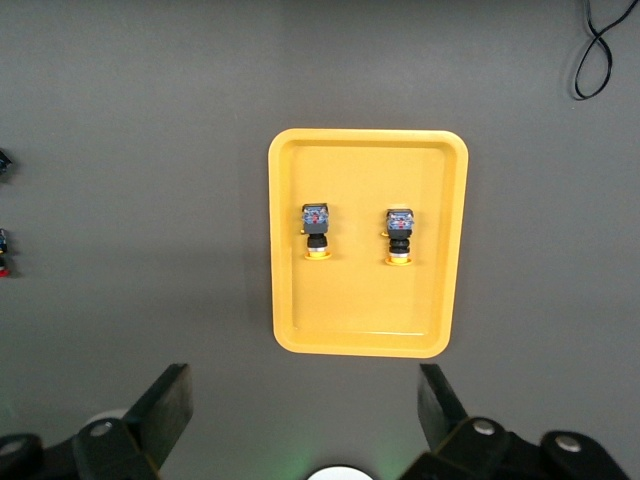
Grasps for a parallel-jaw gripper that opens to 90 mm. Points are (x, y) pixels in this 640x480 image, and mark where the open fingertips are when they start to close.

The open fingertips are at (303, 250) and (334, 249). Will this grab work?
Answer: Yes

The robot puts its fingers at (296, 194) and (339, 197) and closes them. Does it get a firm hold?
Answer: No

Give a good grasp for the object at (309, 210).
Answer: [[296, 230], [335, 228]]

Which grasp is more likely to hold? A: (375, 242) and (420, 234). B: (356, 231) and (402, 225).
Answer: A

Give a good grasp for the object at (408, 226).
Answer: [[379, 235], [416, 234]]

